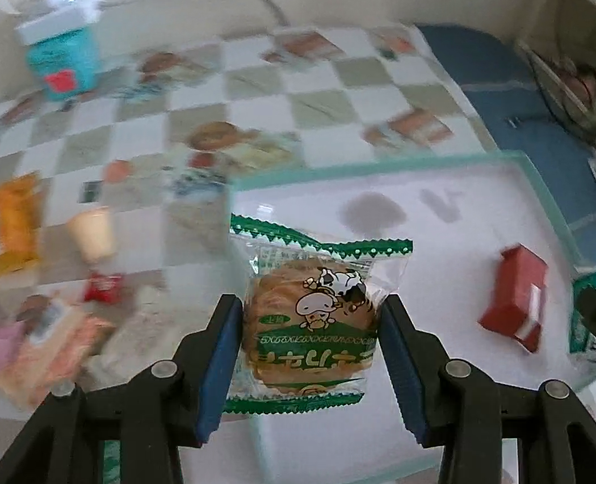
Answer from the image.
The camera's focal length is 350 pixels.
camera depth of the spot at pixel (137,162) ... 31.1 cm
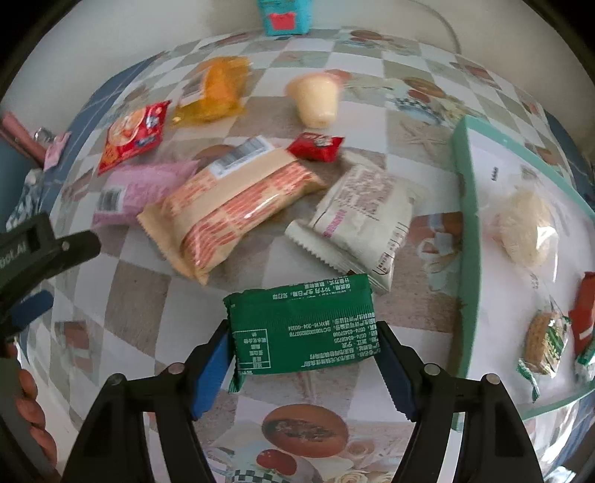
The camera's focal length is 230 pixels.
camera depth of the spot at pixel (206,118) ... 16.0 cm
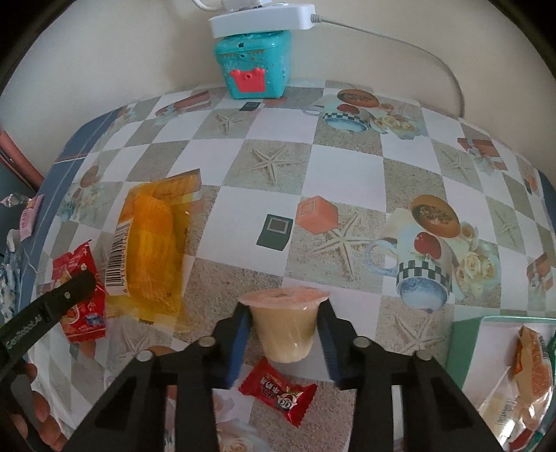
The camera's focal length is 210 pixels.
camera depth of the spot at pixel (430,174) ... 15.9 cm
